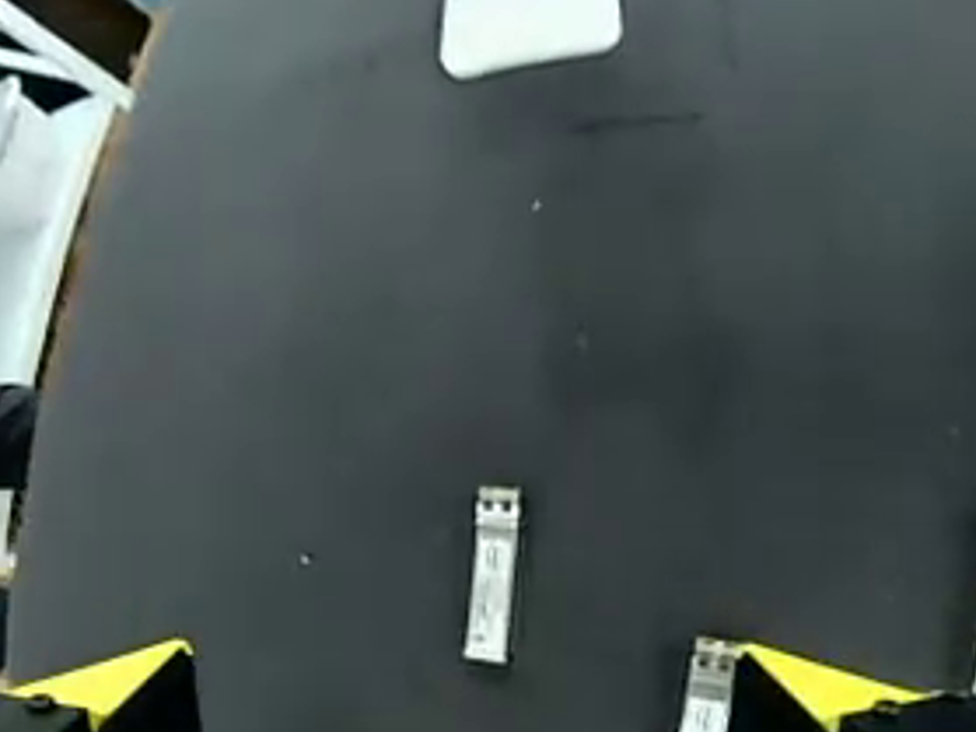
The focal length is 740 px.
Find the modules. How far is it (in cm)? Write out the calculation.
Pixel: (494, 576)
Edges: (485, 664), (499, 489)
Apparent size = sqrt((499 - 485)^2 + (664 - 489)^2) = 176 px
Physical size: about 5.8 cm
Distance from the camera = focal length * physical size / apparent size = 740 * 5.8 / 176 = 24.4 cm
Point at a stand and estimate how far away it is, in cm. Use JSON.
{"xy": [533, 8], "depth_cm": 29.3}
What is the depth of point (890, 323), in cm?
20.6
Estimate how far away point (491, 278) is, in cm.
26.9
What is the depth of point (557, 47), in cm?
28.3
